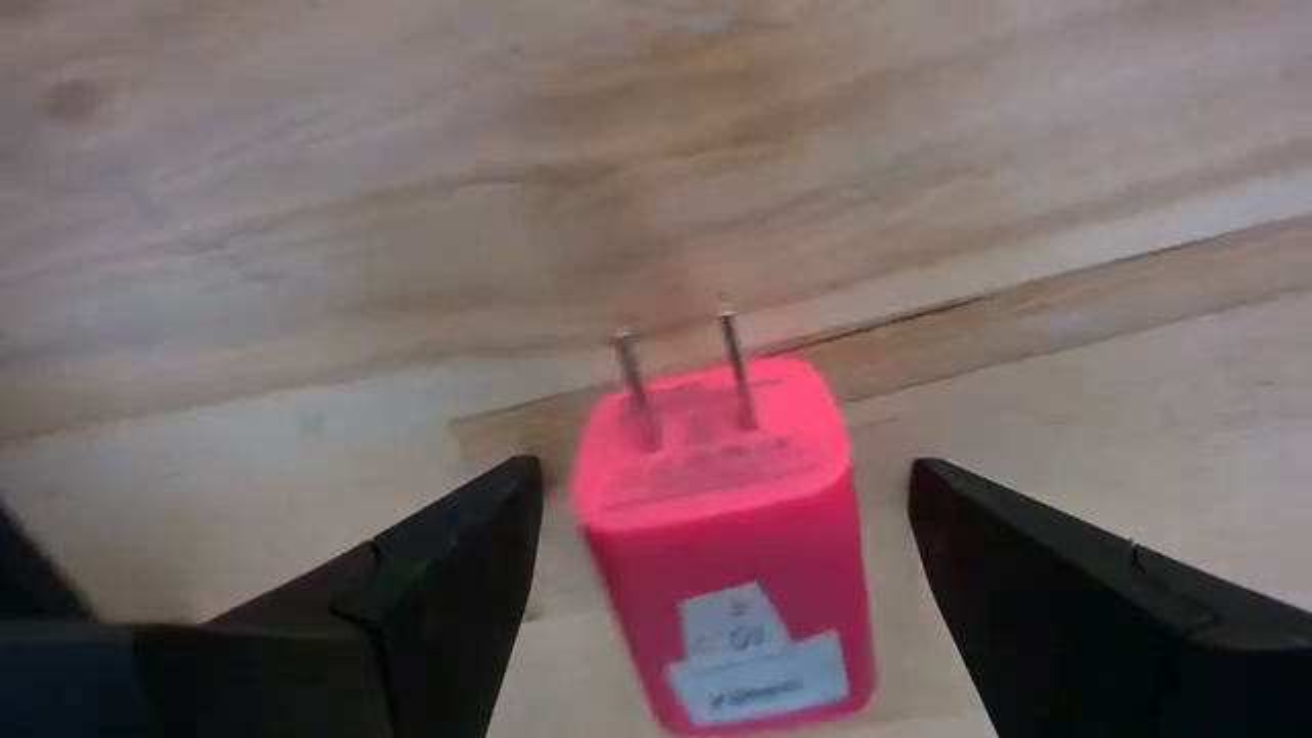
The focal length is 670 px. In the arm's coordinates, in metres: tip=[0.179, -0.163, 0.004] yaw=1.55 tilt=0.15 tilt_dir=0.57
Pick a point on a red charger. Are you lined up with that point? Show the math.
Red charger: at (722, 538)
Spot straight below the gripper: (721, 491)
Error right in the image: about -0.005 m
Error up in the image: about 0.017 m, after correcting for the viewing angle (in raw pixels, the point is below the landing spot)
Image right, in the arm's axes = (cos(yaw), sin(yaw)) = (cos(1.55), sin(1.55)) = (0.021, 1.000)
Image up, in the arm's axes = (-sin(yaw), cos(yaw)) = (-1.000, 0.021)
Move = error right * image right + error up * image up = -0.005 * (0.021, 1.000) + 0.017 * (-1.000, 0.021) = (-0.017, -0.005) m
New position = tip + move = (0.179, -0.163) + (-0.017, -0.005) = (0.162, -0.168) m
Length of the move = sqrt((-0.017)^2 + (-0.005)^2) = 0.018 m
Lined up (within 0.02 m)? 0.018 < 0.02, so yes
